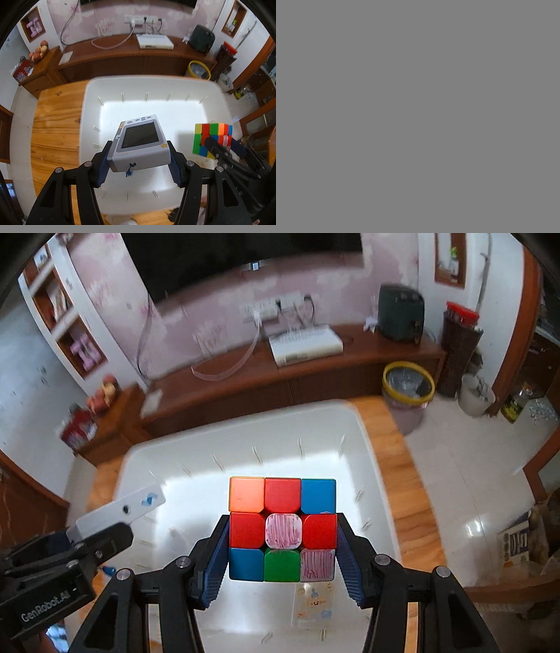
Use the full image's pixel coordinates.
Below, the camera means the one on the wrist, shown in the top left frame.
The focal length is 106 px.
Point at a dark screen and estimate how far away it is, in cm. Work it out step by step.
Position in the image: (140, 138)
Edges: (123, 138), (156, 131)
Size in pixels = √((156 - 123)² + (138 - 131)²) = 34 px
Real size ≈ 3.5 cm
Distance = focal length × real size / size in pixels = 106 × 3.5 / 34 = 10.9 cm
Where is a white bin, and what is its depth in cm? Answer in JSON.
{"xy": [155, 83], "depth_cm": 21.1}
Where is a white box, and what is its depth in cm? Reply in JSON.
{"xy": [154, 41], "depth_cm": 77.2}
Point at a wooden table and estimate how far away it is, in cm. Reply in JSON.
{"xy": [55, 124], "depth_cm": 22.9}
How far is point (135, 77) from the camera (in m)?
0.193
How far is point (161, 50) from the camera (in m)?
0.786
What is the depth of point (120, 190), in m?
0.187
